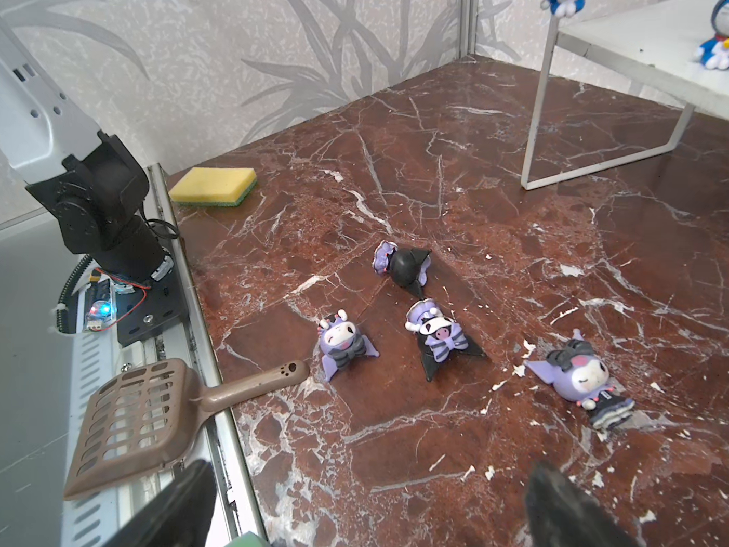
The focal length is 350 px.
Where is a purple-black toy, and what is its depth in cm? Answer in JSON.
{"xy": [573, 370], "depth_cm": 24.9}
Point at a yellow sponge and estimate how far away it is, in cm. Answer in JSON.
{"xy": [210, 186], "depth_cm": 52.9}
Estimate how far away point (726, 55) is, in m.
0.225
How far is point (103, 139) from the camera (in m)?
0.341
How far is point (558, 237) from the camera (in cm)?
38.1
